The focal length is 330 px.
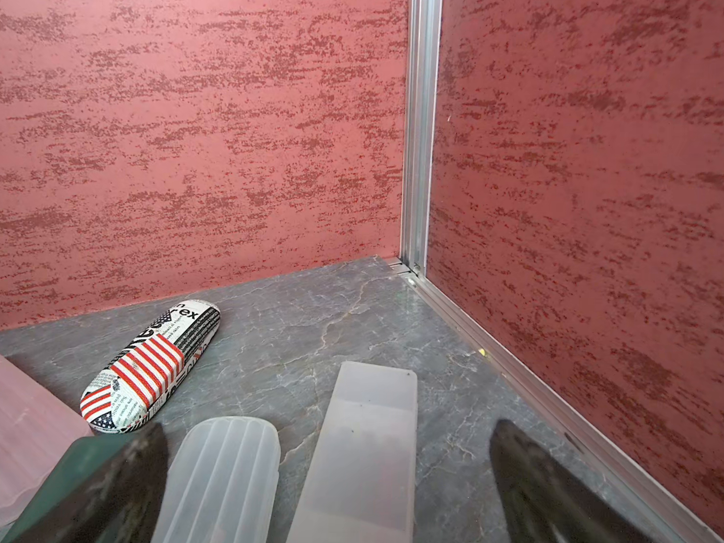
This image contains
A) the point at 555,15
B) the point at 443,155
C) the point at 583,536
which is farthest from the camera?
the point at 443,155

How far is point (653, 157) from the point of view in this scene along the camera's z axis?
0.259m

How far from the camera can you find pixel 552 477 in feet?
0.259

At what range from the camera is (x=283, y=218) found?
1.604ft

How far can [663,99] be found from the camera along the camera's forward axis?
247 millimetres

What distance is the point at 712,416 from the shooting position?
262mm

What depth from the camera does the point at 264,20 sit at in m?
0.382

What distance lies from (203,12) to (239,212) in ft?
0.747

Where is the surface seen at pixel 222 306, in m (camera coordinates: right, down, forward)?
(-0.190, 0.044, 0.427)

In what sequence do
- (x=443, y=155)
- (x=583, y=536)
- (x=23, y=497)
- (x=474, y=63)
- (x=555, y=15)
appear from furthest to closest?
1. (x=443, y=155)
2. (x=474, y=63)
3. (x=555, y=15)
4. (x=23, y=497)
5. (x=583, y=536)

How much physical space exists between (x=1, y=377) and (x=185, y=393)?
0.599 ft

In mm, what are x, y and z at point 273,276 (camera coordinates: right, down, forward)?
(-146, 6, 523)

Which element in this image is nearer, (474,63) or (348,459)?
(348,459)

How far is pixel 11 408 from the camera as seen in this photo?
25.7 centimetres

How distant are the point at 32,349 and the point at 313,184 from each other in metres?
0.403

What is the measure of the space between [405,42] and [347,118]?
124 mm

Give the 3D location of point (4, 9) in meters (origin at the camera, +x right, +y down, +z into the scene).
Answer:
(-0.369, -0.253, 0.286)

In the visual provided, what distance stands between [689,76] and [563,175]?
0.330 feet

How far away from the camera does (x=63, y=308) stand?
0.422 metres

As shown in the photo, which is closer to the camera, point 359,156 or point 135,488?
point 135,488

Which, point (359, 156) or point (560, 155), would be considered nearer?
point (560, 155)

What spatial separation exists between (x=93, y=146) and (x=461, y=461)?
494mm

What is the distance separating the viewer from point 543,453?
85 millimetres
